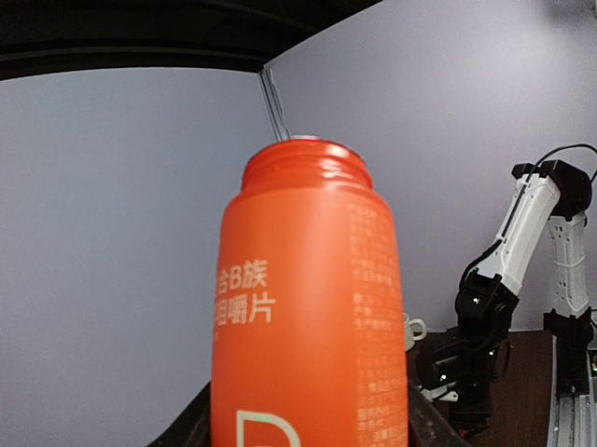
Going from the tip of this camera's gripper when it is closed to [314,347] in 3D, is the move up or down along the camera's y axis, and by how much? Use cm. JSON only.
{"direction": "up", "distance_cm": 3.0}

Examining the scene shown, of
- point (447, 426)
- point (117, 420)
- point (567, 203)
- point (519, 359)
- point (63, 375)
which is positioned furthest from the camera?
point (519, 359)

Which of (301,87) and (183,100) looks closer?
(183,100)

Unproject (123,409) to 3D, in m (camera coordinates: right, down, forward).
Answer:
(-0.409, 0.393, 0.544)

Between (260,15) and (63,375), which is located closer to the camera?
(63,375)

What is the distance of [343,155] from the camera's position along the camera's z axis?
3.37 inches

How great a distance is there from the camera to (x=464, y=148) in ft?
2.288

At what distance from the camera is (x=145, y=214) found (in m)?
0.680

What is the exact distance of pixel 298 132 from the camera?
3.329 feet

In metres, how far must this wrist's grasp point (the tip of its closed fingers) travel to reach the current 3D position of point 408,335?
0.765

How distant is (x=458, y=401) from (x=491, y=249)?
23.6cm

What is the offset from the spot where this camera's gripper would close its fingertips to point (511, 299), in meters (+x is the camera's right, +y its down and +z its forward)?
(0.271, 0.035, 0.258)

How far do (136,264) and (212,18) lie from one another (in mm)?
2521

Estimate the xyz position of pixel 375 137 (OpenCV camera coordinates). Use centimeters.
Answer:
(19.4, -27.3, 84.8)

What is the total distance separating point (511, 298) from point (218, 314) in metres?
0.411

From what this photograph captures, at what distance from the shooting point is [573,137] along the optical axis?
512 mm

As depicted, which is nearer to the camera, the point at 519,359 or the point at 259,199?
the point at 259,199

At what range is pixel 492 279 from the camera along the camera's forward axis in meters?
0.357

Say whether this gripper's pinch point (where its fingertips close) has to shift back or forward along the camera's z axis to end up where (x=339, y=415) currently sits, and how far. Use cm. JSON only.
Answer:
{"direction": "back", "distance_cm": 3.8}

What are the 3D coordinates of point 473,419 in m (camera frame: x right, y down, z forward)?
(0.252, 0.282, 0.373)

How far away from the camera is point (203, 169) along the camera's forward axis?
32.25 inches

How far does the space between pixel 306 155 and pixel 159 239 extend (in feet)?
2.337

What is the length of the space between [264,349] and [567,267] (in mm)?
566

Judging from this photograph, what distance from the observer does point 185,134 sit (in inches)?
30.97

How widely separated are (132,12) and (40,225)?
221.9 cm

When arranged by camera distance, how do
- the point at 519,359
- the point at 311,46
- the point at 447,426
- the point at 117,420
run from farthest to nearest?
the point at 311,46 > the point at 519,359 > the point at 117,420 > the point at 447,426

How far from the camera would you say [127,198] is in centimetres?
65.0
